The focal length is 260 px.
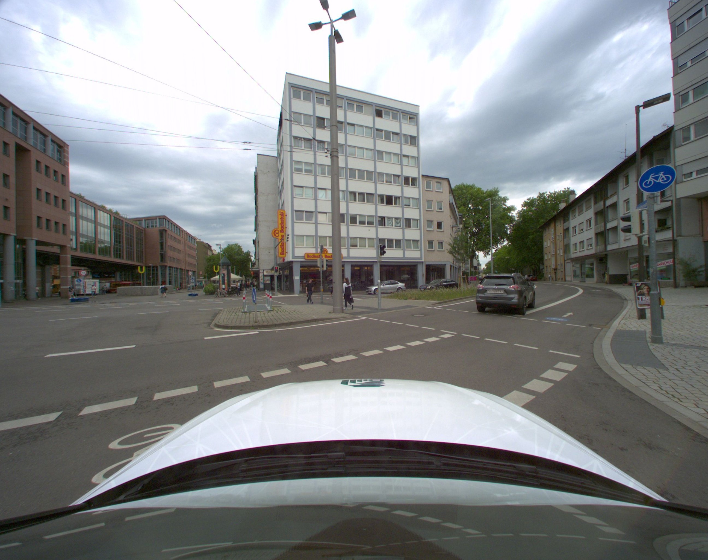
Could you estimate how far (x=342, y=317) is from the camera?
1107cm

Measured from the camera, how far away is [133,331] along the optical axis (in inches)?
352

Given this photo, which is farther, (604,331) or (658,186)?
(604,331)

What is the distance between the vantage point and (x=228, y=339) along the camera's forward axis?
728 centimetres

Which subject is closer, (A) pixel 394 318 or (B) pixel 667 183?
(B) pixel 667 183

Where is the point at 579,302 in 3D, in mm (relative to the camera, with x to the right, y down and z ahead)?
(12377, 1333, 14888)

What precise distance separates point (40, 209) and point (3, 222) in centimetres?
541

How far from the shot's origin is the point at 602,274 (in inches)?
1405

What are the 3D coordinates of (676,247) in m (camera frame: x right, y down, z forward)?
(25.97, -2.48, 21.65)

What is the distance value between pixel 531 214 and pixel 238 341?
8086 centimetres

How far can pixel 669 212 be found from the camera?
24.1 metres

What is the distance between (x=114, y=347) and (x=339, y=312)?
25.5 ft

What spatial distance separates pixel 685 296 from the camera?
1555 cm

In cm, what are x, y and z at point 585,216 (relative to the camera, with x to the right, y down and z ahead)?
(3379, -914, 3945)

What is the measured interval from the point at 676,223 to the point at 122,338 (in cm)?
3626

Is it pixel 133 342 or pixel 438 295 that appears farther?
pixel 438 295

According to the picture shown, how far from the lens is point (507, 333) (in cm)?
739

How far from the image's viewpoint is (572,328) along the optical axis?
26.6 feet

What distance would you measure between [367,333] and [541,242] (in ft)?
274

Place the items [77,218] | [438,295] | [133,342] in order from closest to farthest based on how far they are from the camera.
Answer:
[133,342], [438,295], [77,218]

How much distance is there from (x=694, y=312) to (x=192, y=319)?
1975cm

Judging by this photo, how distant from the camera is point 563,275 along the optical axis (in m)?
50.1

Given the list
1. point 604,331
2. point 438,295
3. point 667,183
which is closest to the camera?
point 667,183
